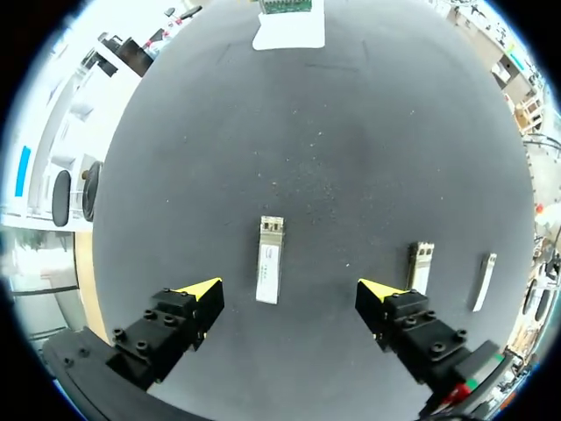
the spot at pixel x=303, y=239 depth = 117 mm.
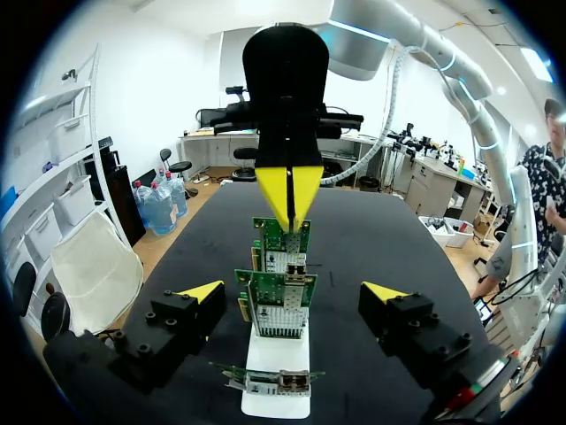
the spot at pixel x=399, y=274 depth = 322 mm.
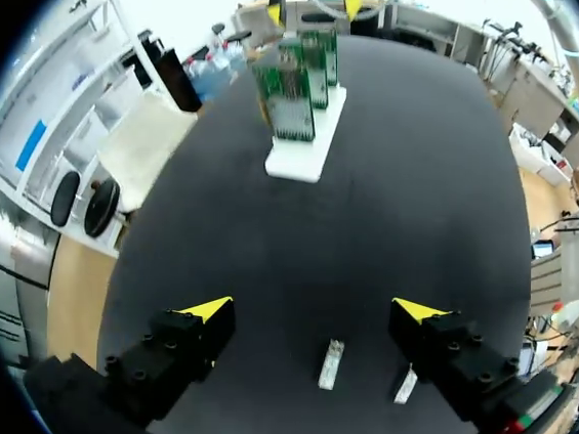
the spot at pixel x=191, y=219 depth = 299 mm.
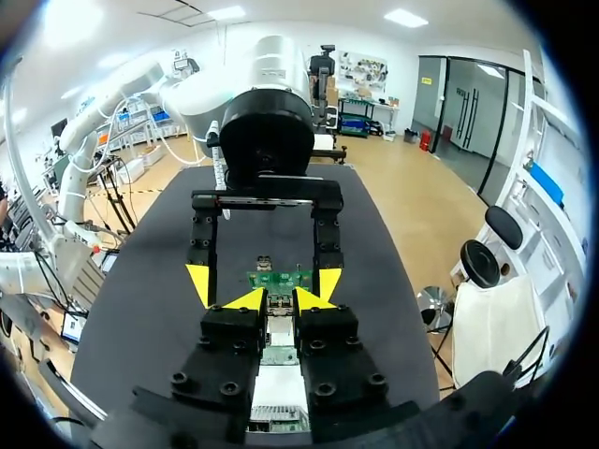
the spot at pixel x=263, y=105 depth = 109 mm.
